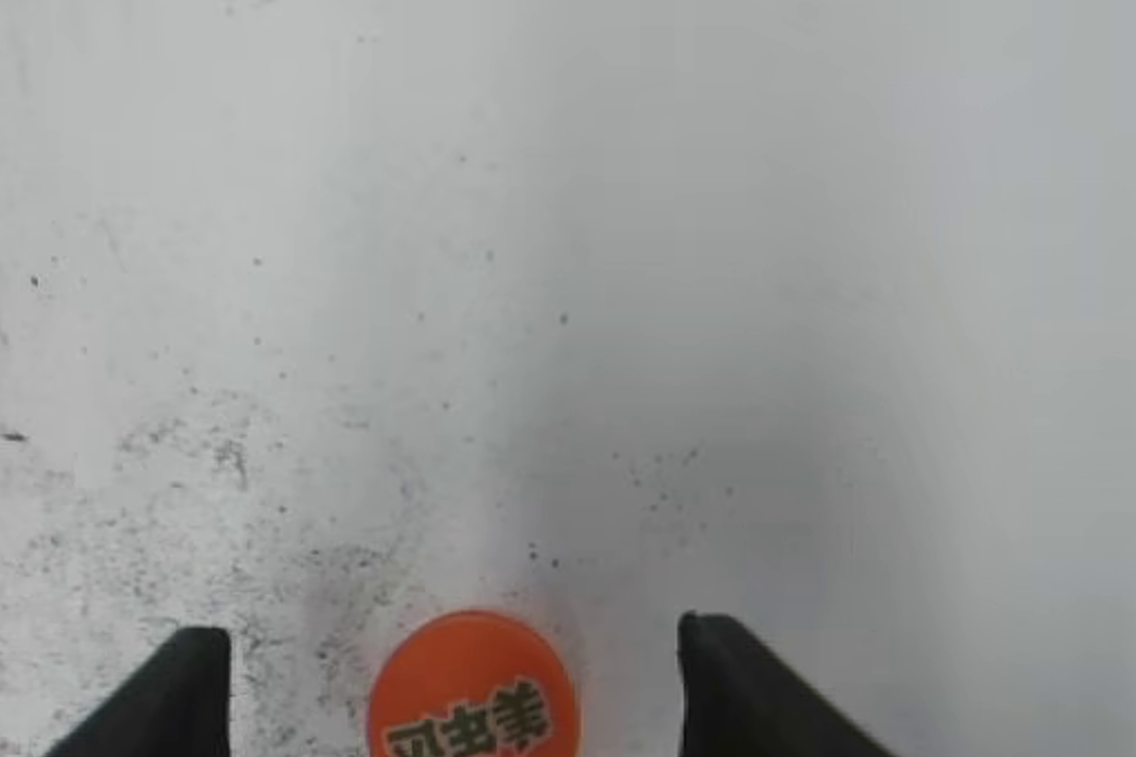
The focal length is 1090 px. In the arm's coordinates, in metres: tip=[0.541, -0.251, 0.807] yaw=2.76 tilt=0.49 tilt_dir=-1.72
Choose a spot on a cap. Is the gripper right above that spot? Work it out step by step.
Cap: at (475, 724)
Going straight down, the gripper lands at: (473, 683)
Offset right in the image ≈ 0.000 m
Offset up in the image ≈ -0.005 m
Image right, in the arm's axes = (cos(yaw), sin(yaw)) = (cos(2.76), sin(2.76)) = (-0.928, 0.372)
Image up, in the arm's axes = (-sin(yaw), cos(yaw)) = (-0.372, -0.928)
Move = offset right · image right + offset up · image up = 0.000 · (-0.928, 0.372) + (-0.005) · (-0.372, -0.928) = (0.002, 0.005) m
Goal = tip + move = (0.541, -0.251) + (0.002, 0.005) = (0.543, -0.246) m
Distance to move = √(0.002² + 0.005²) = 0.005 m
Lined up (within 0.02 m)? 0.005 < 0.02, so yes
